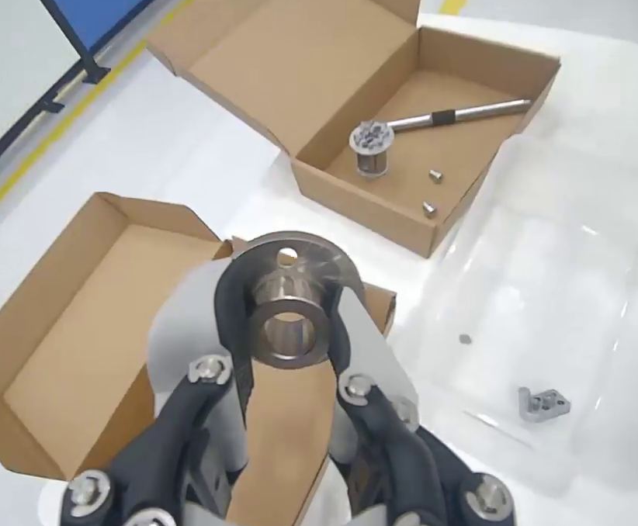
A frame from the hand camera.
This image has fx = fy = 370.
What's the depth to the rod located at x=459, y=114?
It's roughly 55.2 cm from the lens.
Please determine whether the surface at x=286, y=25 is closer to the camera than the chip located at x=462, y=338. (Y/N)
N
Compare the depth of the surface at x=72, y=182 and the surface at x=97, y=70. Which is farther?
The surface at x=97, y=70, I'd say.
